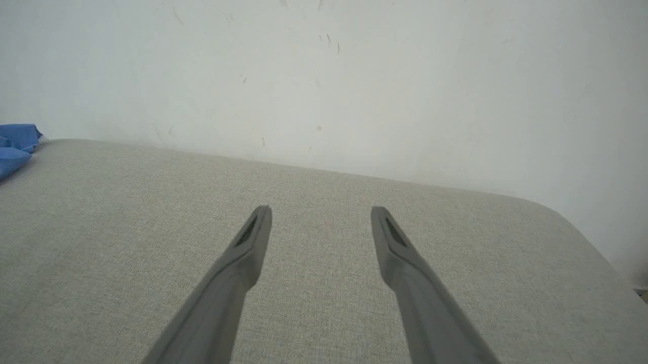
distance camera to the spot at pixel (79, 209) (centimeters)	30.7
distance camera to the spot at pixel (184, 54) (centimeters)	47.6
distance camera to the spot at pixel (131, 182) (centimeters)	36.6
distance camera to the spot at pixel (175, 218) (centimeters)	30.5
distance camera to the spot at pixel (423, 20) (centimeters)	38.4
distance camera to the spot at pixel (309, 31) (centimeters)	42.0
